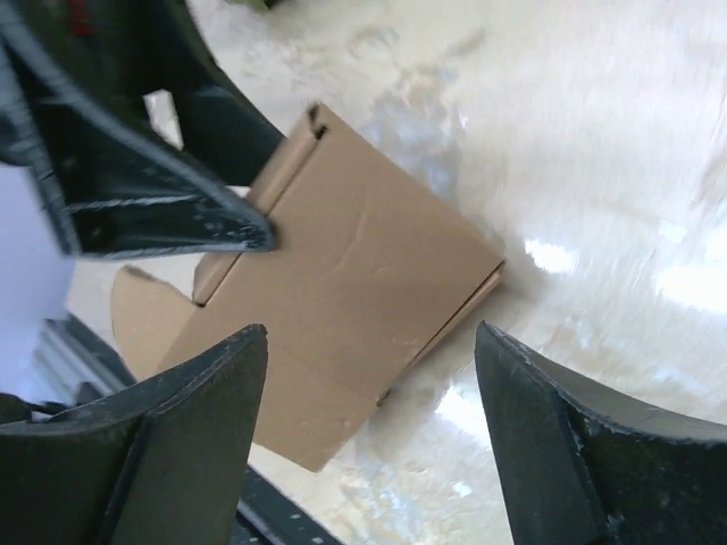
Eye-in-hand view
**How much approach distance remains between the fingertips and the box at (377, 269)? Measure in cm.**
About 5.3 cm

